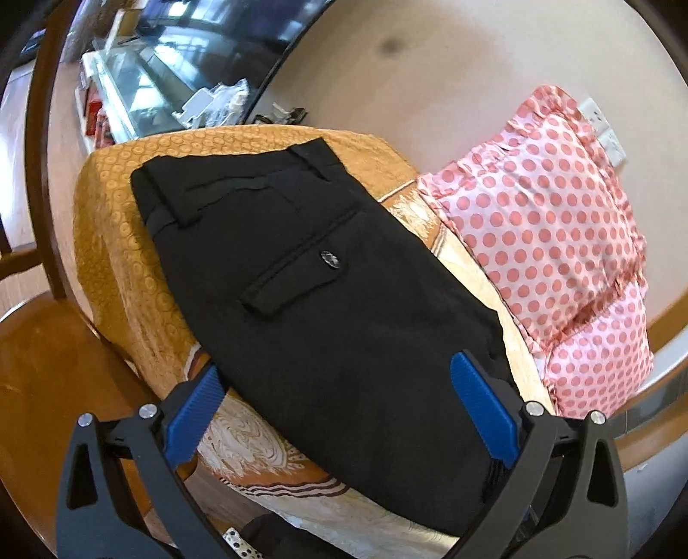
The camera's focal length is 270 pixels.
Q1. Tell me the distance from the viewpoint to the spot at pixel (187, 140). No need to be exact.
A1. ~0.17 m

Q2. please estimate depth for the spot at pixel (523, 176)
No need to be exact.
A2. ~0.41 m

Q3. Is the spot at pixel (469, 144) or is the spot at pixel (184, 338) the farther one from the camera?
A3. the spot at pixel (469, 144)

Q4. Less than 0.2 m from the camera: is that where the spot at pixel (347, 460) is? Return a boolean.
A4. true

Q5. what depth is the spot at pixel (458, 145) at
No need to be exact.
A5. ~0.53 m

